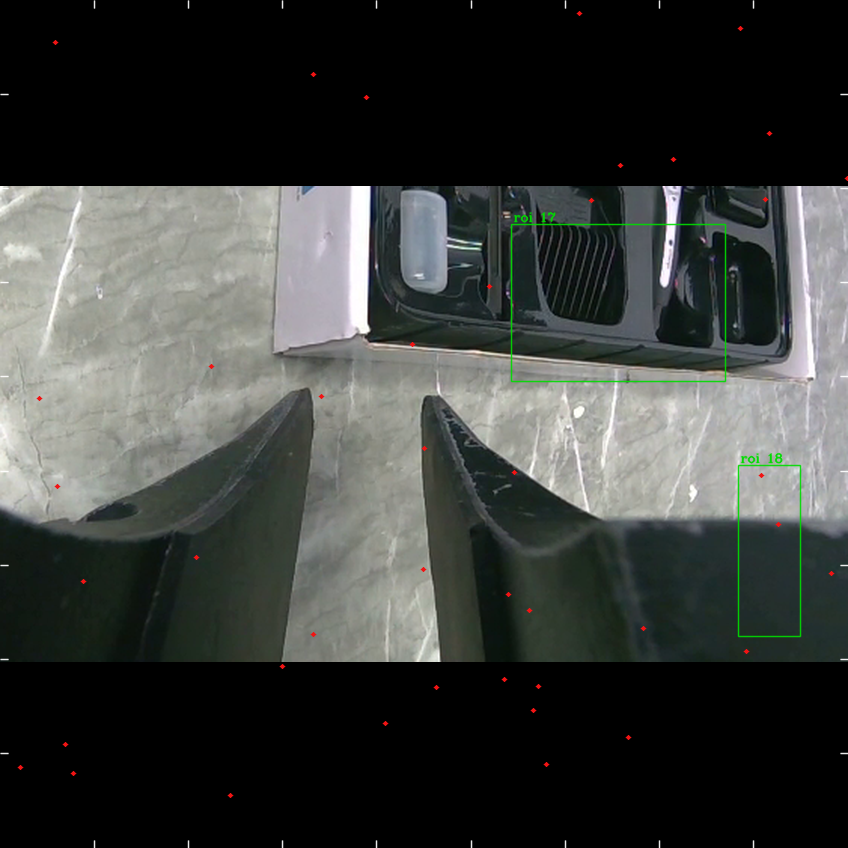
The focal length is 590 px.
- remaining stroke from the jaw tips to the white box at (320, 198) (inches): 2.7
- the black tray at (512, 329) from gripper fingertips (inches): 2.6
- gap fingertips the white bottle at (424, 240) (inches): 2.4
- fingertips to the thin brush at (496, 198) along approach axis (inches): 3.4
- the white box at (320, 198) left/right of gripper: left
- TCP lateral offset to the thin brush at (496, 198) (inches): right by 1.6
